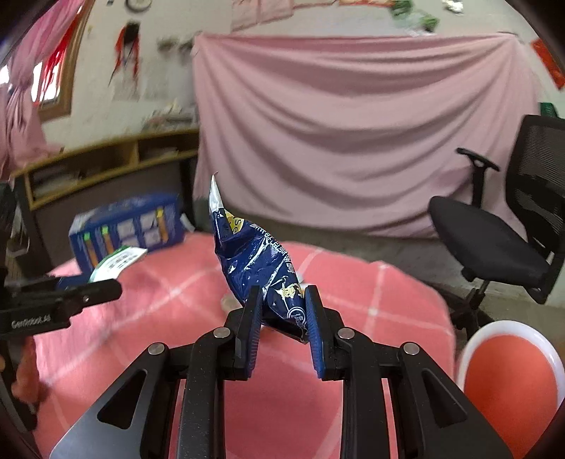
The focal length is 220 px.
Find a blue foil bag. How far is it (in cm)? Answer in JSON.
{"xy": [251, 258], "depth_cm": 14.0}
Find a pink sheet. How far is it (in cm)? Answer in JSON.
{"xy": [318, 132], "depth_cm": 87.6}
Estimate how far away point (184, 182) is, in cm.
140.1
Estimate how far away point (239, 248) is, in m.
0.149
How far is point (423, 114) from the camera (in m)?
0.649
